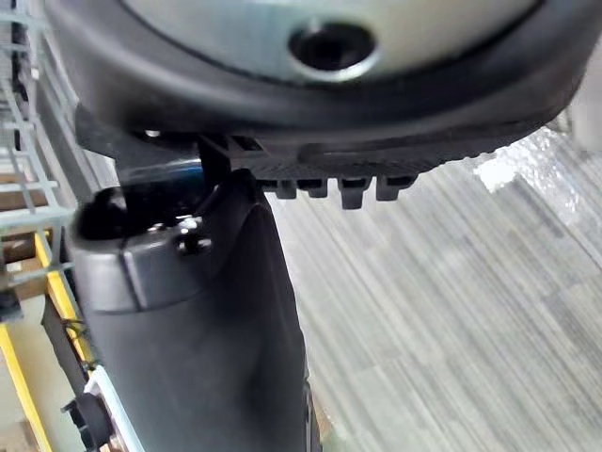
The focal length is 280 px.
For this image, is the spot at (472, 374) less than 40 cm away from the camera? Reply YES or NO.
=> NO
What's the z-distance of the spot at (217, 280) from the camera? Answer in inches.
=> 2.1 in
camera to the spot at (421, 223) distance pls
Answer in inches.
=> 27.6 in
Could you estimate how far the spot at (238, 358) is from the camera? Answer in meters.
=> 0.062 m
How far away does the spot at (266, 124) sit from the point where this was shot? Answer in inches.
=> 2.0 in
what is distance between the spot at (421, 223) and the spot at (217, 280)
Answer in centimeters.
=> 71.5 cm
